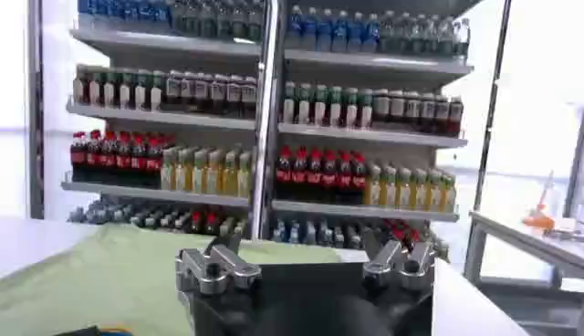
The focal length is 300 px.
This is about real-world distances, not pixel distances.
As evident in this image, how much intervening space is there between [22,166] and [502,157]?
3.271m

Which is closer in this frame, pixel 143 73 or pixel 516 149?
pixel 143 73

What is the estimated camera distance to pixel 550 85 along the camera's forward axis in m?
1.985

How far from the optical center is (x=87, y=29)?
1384 millimetres

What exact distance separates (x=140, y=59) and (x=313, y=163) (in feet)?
3.643

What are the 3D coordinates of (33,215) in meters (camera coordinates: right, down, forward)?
(-1.777, 0.285, 2.024)

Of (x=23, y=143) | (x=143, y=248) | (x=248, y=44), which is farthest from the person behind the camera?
(x=23, y=143)

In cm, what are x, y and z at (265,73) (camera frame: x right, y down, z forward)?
(-12.8, -43.0, 129.7)

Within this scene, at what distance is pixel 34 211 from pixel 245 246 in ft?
7.025

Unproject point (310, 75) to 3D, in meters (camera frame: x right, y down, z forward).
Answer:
(0.080, -0.526, 1.616)

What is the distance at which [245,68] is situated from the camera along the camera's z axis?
1589mm

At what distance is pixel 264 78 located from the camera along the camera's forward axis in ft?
4.262

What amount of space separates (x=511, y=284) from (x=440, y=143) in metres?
1.508

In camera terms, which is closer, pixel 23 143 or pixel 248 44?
pixel 248 44

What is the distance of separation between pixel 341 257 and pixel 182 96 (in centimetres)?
112.0

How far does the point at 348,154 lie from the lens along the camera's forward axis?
1.521 m

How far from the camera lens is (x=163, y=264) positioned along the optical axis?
56.4cm

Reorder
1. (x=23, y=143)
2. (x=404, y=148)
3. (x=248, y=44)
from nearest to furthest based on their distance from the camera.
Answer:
(x=248, y=44) → (x=404, y=148) → (x=23, y=143)

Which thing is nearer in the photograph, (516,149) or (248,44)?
(248,44)

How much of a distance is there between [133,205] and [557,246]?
1.779 m

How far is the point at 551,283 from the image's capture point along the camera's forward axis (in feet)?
7.120

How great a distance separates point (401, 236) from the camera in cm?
145.7

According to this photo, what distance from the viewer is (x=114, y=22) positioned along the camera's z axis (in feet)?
4.619
